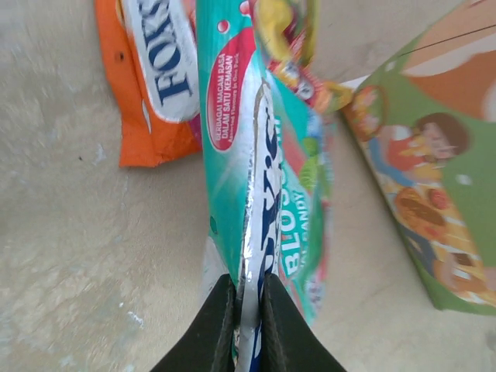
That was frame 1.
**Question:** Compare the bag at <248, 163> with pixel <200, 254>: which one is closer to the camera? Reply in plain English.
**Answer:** The bag at <248, 163> is closer.

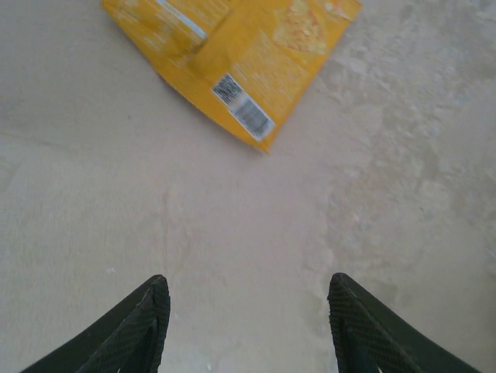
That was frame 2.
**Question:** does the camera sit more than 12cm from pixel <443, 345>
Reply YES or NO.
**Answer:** YES

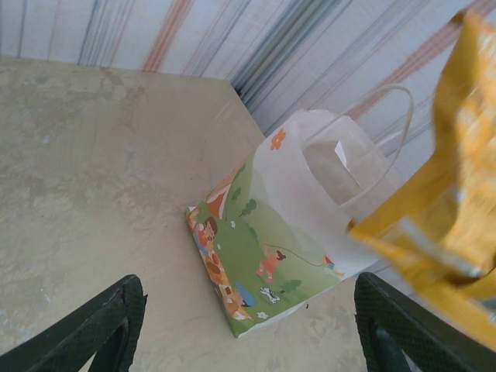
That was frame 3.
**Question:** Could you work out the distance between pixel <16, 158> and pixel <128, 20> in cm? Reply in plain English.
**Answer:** That's roughly 28.9cm.

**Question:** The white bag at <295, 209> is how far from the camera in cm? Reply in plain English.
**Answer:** That's 29.2cm.

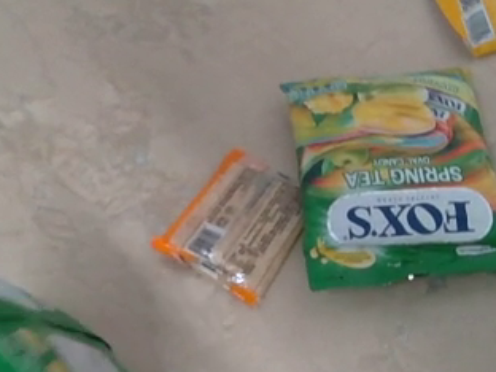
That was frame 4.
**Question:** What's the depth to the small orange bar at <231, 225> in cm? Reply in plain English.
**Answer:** 40.4cm or so.

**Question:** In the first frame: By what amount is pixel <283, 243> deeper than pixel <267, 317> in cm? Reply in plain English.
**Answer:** It's 4.0cm farther away.

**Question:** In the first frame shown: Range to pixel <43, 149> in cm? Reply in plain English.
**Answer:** Estimated at 16.9cm.

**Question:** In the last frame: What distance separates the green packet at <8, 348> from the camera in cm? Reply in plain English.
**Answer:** Looks like 21.8cm.

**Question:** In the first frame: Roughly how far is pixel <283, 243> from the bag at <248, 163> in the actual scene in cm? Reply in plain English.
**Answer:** Around 4.3cm.

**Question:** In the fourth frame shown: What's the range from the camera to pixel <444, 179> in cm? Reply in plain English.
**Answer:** It's 39.7cm away.

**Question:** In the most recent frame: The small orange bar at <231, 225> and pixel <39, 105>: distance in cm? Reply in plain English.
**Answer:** Just about 20.4cm.

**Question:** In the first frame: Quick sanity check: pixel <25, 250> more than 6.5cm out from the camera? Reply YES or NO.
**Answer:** YES

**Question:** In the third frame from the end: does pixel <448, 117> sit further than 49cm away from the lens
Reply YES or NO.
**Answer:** NO

